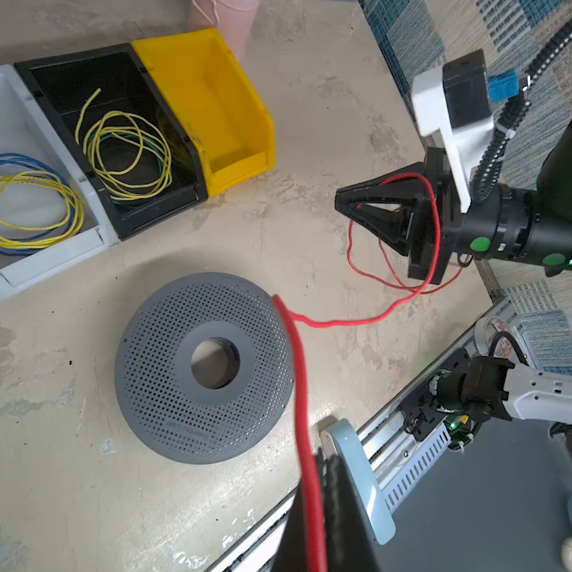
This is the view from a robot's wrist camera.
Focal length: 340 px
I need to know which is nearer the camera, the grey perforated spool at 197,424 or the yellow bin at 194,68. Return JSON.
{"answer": "grey perforated spool"}
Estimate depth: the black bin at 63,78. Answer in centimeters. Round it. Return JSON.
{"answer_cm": 37}
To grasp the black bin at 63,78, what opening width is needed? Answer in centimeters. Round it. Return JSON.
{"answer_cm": 12}
